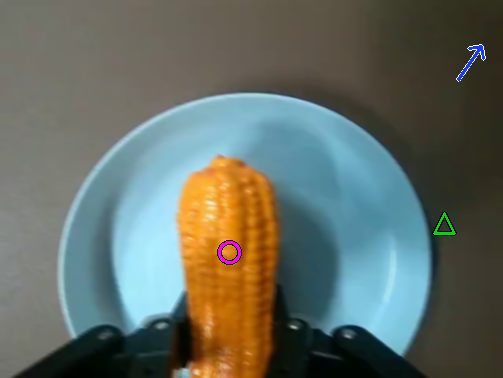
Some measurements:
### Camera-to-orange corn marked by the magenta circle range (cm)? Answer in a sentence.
That's 10.4 centimetres.

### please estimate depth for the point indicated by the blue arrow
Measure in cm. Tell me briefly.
Somewhere near 15.5 centimetres.

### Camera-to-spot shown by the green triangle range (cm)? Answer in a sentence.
That's 17.2 centimetres.

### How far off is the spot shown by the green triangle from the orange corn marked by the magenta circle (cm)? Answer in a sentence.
I'd say 13.6 centimetres.

